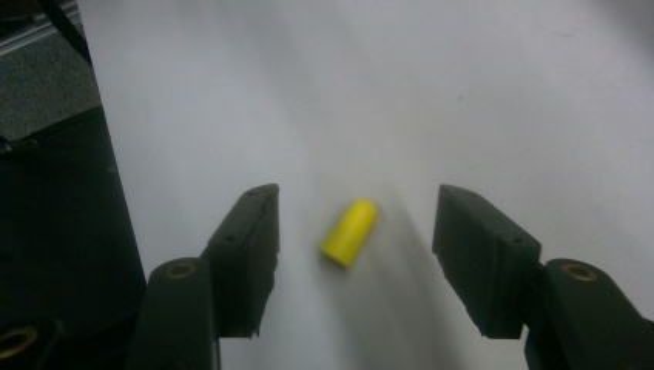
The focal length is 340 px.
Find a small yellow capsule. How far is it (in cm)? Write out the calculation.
Pixel: (344, 242)
Edges: (332, 260), (371, 202)
Size in pixels = √((371 − 332)² + (260 − 202)²) = 70 px
Physical size ≈ 2.5 cm
Depth = focal length × physical size / size in pixels = 340 × 2.5 / 70 = 12.1 cm
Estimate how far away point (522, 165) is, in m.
0.129
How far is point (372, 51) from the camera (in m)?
0.149
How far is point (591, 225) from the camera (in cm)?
12.0
